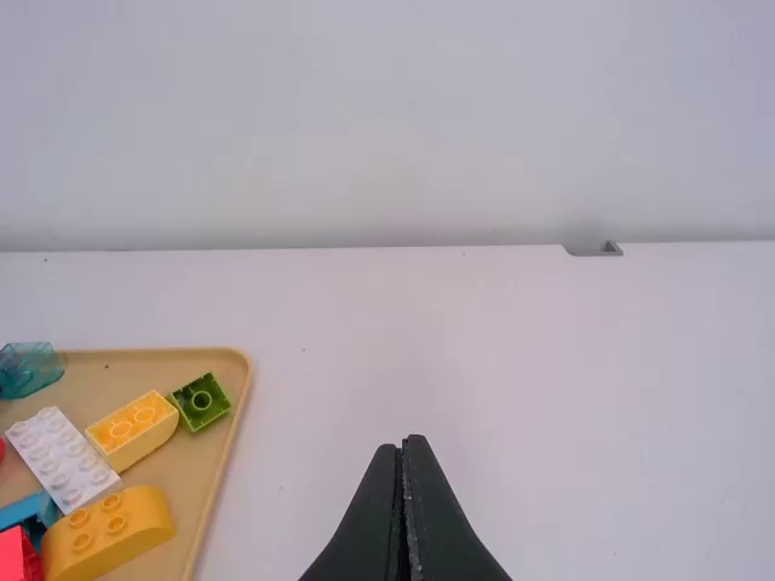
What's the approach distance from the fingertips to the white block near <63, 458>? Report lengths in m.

~0.151 meters

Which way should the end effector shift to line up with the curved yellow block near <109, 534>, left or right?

left

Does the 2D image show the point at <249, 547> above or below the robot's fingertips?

below

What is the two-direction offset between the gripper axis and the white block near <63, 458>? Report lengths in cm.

left: 21.3 centimeters, down: 15.1 centimeters

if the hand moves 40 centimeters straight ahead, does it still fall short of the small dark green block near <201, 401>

no

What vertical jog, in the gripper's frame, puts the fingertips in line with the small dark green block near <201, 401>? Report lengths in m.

down: 0.146 meters

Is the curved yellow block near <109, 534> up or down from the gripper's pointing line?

down

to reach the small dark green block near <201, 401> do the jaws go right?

no

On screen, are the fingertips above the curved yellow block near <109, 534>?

yes

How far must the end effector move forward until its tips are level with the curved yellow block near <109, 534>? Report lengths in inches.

~3.8 inches

